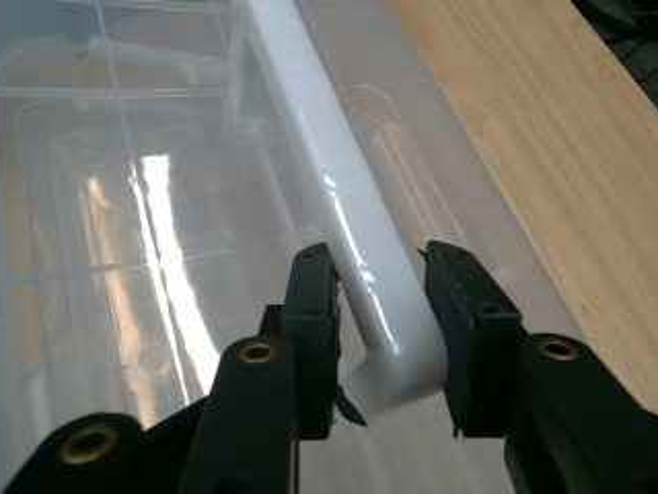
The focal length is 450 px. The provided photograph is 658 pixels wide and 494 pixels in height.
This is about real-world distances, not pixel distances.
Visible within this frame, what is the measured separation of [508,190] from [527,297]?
97 millimetres

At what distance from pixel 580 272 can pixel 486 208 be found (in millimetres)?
91

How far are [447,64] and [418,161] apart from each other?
0.402 feet

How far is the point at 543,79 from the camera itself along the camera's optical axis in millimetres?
438

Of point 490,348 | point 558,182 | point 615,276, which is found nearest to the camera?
point 490,348

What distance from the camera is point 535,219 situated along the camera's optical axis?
374 millimetres

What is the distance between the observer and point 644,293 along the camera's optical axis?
34.9 centimetres

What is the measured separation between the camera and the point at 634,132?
1.356 feet

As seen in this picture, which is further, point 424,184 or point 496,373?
point 424,184

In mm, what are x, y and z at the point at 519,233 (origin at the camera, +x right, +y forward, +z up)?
(160, 369, 11)

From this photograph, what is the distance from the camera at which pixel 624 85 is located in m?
0.436

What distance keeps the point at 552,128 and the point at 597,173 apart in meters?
0.059

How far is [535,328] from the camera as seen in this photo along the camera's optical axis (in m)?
0.336

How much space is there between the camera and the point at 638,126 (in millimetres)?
416

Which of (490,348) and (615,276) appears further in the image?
(615,276)

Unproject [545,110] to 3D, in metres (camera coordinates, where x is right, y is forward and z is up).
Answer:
(0.209, 0.422, 0.132)

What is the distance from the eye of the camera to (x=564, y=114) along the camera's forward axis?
0.420 metres

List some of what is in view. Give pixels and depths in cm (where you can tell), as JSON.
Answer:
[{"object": "white handle", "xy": [340, 196], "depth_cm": 9.8}, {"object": "clear lid", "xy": [116, 256]}]
